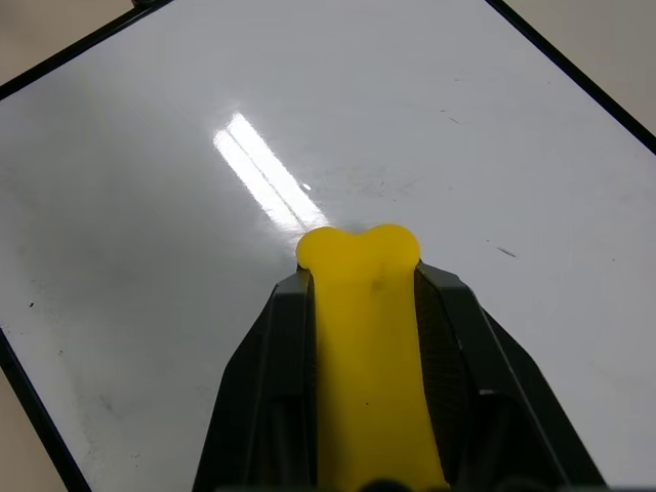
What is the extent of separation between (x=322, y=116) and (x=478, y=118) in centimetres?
5.2

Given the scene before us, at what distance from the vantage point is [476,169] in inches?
5.10

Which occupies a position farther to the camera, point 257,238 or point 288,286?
point 257,238

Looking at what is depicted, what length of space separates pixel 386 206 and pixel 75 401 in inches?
4.05

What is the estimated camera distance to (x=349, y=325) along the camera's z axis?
93 millimetres

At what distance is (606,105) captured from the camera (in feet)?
0.44

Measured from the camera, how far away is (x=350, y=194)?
0.13 m

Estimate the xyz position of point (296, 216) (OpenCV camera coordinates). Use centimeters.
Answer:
(-0.8, -0.9, 12.5)

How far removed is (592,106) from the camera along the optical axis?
135 millimetres

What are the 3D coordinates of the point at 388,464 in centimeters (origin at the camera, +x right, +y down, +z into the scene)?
(1.3, 4.4, 8.0)

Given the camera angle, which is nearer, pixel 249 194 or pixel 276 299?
pixel 276 299

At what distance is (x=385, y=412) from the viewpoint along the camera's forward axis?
8.3 cm

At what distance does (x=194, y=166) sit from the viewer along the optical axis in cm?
12.9

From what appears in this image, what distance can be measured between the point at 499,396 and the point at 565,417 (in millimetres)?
11

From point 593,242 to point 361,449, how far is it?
0.10 meters

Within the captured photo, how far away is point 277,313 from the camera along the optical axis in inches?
2.93

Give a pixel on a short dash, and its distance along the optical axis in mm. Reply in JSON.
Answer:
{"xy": [504, 251], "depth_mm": 122}
